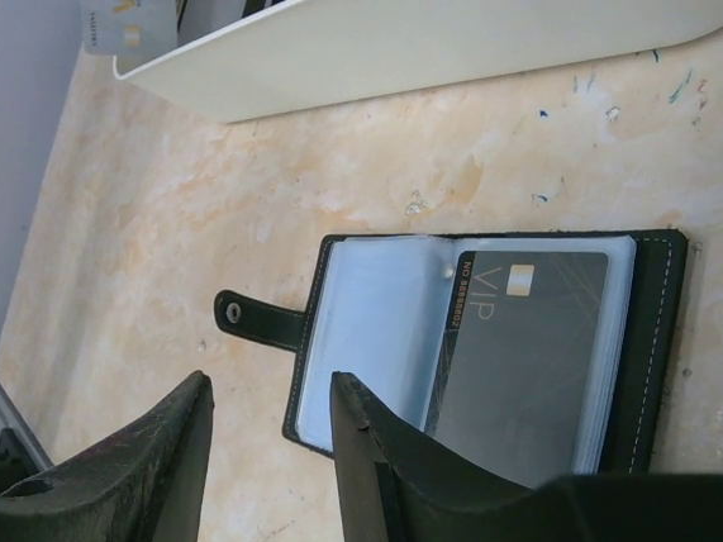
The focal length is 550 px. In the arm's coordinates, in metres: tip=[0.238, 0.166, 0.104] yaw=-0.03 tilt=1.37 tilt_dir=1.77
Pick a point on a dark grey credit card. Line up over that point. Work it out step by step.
Dark grey credit card: at (526, 361)
Going straight down, the gripper lands at: (444, 421)
Error right in the picture ≈ 0.035 m
Error up in the picture ≈ 0.015 m
Picture right, in the arm's axes = (cos(yaw), sin(yaw)) = (cos(-0.03), sin(-0.03)) = (1.000, -0.030)
Picture up, in the arm's axes = (-sin(yaw), cos(yaw)) = (0.030, 1.000)
Move = error right · picture right + error up · picture up = 0.035 · (1.000, -0.030) + 0.015 · (0.030, 1.000) = (0.035, 0.014) m
Target = tip + move = (0.238, 0.166) + (0.035, 0.014) = (0.273, 0.180) m
Distance to move = √(0.035² + 0.014²) = 0.038 m
Lined up to begin with (within 0.02 m)? 0.038 ≥ 0.02, so no
